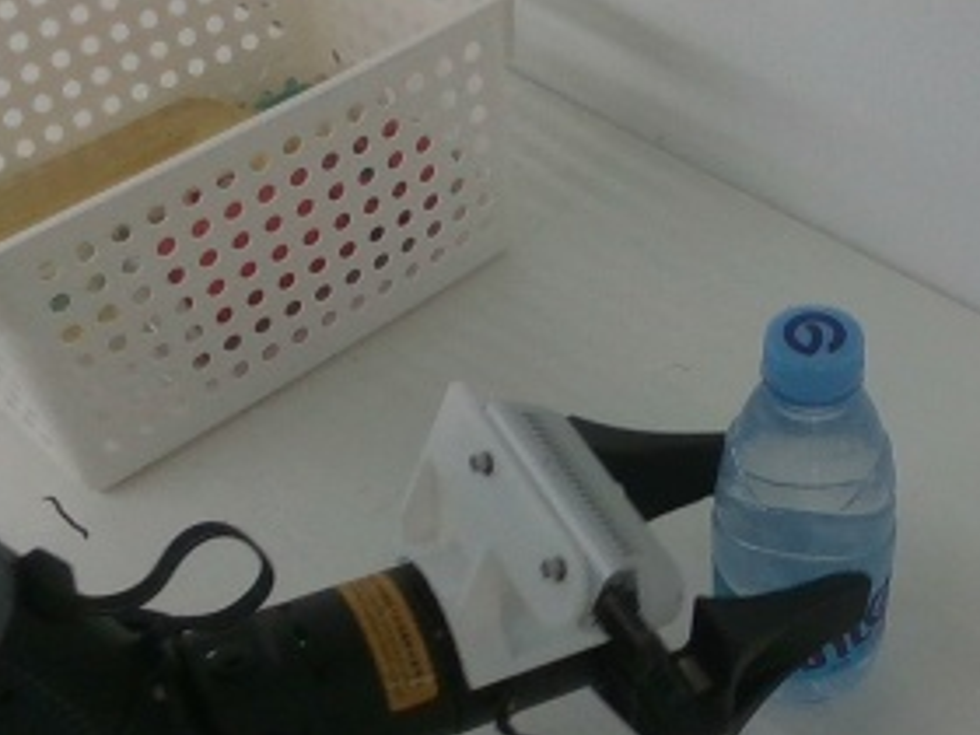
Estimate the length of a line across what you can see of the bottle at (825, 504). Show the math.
Actual size ≈ 6.0 cm
Opposite edges: (715, 504), (894, 504)
Size in pixels = 894 − 715 = 179 px
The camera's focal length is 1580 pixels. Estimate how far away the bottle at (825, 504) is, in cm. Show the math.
Distance from the camera = focal length × actual size ÷ size in pixels = 1580 × 6.0 ÷ 179 = 53.0 cm
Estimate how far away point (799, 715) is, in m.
0.584
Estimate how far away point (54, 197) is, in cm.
73.2
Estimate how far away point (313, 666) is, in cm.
43.2
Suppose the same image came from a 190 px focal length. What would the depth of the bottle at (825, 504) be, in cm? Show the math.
Distance from the camera = focal length × actual size ÷ size in pixels = 190 × 6.0 ÷ 179 = 6.4 cm
